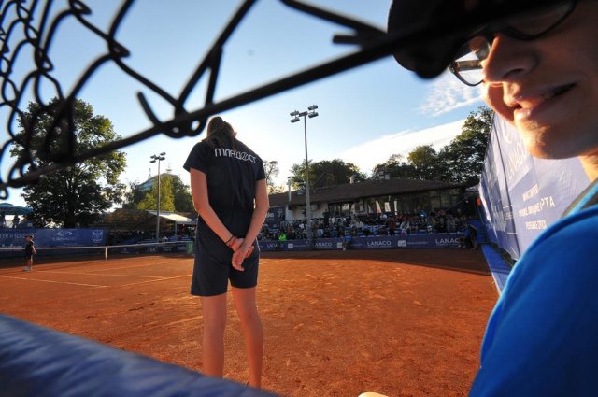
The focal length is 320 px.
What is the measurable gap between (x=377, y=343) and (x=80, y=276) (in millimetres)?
11844

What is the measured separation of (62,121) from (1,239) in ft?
96.0

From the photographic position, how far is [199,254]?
2.21 metres

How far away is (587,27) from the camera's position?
0.63 meters

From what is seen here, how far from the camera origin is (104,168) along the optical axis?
36781 mm

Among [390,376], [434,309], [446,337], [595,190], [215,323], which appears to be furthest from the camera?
[434,309]

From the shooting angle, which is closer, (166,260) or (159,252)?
(166,260)

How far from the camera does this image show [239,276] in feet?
7.38

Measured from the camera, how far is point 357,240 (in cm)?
2002

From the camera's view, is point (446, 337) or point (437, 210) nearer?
point (446, 337)

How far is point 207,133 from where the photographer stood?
243cm

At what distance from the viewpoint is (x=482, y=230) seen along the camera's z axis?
18.2 metres

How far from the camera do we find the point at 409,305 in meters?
5.23

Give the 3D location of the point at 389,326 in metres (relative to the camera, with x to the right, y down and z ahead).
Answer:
(1.18, 1.67, 4.22)

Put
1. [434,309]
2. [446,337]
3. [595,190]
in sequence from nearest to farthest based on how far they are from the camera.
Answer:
[595,190] < [446,337] < [434,309]

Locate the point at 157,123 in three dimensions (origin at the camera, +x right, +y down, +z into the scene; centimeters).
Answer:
(-32, -17, 73)

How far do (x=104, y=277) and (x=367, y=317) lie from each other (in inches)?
381

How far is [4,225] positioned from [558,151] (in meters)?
36.0

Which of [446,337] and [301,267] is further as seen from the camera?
[301,267]

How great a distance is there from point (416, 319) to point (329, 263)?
8.02 m

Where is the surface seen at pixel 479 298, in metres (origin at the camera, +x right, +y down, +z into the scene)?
(3.10, 1.71, 5.53)

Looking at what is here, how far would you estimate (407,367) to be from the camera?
3014mm

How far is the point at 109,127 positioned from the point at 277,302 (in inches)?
1465
